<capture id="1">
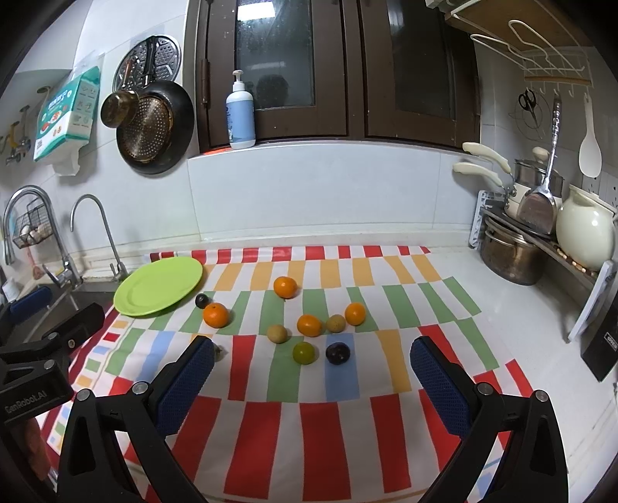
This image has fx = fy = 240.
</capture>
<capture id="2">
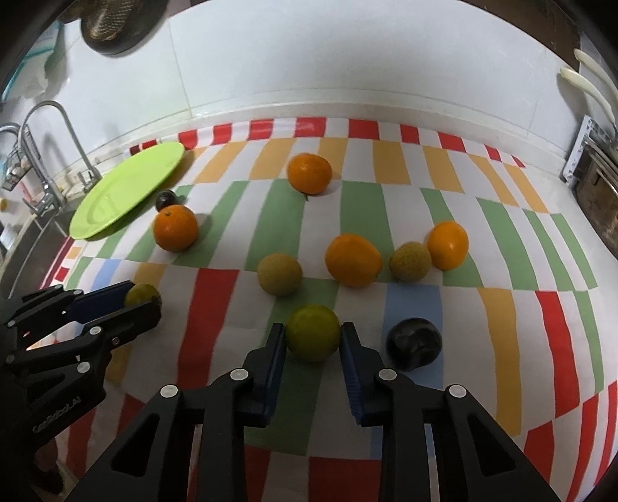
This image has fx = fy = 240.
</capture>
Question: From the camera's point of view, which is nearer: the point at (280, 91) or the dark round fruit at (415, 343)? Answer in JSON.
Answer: {"estimate": "dark round fruit at (415, 343)"}

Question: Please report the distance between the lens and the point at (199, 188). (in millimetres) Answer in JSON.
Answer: {"estimate_mm": 240}

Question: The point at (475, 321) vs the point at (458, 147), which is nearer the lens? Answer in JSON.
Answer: {"estimate": "point at (475, 321)"}

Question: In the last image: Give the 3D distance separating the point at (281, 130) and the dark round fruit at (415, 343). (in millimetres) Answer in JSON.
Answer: {"estimate_mm": 320}

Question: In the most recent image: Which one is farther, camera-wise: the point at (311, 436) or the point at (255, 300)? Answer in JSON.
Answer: {"estimate": "point at (255, 300)"}

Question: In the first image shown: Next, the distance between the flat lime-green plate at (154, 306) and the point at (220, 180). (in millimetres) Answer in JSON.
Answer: {"estimate_mm": 302}

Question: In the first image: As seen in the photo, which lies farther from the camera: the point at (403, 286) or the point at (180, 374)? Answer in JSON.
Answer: {"estimate": "point at (403, 286)"}

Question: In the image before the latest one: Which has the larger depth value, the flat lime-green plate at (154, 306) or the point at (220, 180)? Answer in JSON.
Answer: {"estimate": "point at (220, 180)"}

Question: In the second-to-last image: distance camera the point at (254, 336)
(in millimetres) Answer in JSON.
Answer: {"estimate_mm": 333}

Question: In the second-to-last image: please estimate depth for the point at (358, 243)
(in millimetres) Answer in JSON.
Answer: {"estimate_mm": 555}

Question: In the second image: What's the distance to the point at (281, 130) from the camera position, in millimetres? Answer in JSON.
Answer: {"estimate_mm": 303}

